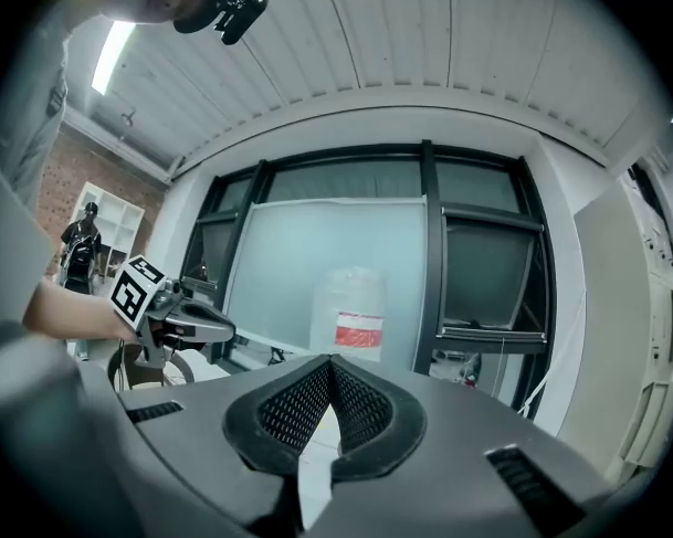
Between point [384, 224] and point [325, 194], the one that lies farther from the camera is point [325, 194].
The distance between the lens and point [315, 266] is 117.8 cm.
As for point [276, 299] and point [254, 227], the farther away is point [254, 227].
